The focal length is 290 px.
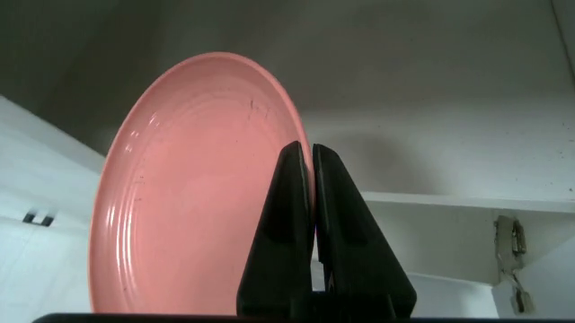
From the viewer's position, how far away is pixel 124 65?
1.611ft

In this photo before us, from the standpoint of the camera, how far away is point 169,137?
0.189m

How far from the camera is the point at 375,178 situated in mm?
245

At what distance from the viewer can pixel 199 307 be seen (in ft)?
0.499

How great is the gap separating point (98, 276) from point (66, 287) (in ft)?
3.171

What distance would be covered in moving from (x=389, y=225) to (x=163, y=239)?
413 mm

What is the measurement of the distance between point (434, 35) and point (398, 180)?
0.180 meters

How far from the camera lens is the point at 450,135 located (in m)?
0.240

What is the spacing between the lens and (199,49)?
448 millimetres

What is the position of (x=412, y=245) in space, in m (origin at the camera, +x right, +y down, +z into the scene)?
(0.207, 0.135, 0.470)

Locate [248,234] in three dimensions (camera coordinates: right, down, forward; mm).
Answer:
(-18, 37, 147)

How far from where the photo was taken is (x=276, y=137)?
14.1 cm

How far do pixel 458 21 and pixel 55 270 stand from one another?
4.140ft

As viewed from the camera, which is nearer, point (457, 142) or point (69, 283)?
point (457, 142)

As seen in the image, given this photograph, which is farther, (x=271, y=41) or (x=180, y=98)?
(x=271, y=41)

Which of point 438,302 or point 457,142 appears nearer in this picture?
point 457,142

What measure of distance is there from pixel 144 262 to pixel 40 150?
157 mm

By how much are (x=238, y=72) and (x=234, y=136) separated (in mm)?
34

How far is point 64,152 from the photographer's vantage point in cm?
25.8

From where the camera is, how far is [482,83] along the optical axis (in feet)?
0.842

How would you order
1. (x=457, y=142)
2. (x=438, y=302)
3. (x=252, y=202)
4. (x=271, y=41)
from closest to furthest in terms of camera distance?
(x=252, y=202) → (x=457, y=142) → (x=271, y=41) → (x=438, y=302)

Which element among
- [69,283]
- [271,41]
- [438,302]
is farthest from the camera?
[69,283]

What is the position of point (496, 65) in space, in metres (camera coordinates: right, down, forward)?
(0.193, -0.088, 0.262)
